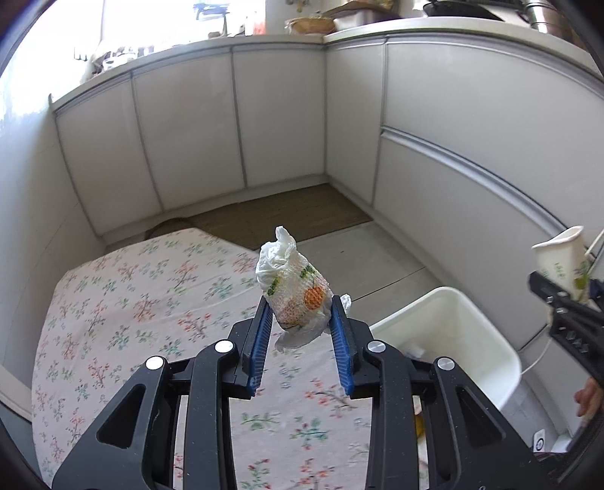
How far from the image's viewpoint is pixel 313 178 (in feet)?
3.754

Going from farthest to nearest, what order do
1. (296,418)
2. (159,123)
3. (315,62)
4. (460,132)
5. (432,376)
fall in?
(315,62), (159,123), (460,132), (296,418), (432,376)

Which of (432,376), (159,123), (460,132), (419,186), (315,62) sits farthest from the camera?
(315,62)

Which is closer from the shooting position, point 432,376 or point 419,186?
point 432,376

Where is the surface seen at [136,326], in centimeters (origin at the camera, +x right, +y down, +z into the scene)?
(-26.4, 12.9, 28.6)

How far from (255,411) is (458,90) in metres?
0.713

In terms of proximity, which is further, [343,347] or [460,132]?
[460,132]

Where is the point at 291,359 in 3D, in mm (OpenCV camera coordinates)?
(-13, 141, 265)

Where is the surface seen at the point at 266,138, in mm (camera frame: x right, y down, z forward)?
(-151, -467, 917)

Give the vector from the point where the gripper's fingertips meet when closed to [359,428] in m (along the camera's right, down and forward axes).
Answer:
(0.064, 0.166, 0.060)

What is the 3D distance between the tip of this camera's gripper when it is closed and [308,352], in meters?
0.174

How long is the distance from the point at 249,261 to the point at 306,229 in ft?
1.705

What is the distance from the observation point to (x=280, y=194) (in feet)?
3.713

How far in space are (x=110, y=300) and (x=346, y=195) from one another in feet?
3.383

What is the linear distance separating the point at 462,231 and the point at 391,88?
47.0 centimetres

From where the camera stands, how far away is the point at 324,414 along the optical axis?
20.8 cm

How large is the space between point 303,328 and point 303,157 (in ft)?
3.446

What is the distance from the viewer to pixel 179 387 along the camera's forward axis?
0.062 m

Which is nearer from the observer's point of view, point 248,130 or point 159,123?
point 159,123

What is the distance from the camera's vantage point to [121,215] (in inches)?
32.18

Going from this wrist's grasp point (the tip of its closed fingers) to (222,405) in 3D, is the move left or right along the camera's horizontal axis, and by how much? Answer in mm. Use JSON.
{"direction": "left", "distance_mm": 22}

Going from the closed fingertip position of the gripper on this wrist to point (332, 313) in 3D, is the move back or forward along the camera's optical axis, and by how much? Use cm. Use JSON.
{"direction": "back", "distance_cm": 2.7}

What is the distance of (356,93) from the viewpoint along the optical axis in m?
0.703

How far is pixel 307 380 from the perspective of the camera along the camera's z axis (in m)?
0.243

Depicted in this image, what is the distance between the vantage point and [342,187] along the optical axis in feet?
3.591

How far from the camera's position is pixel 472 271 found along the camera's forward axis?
1.621ft

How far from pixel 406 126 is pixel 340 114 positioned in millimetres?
375
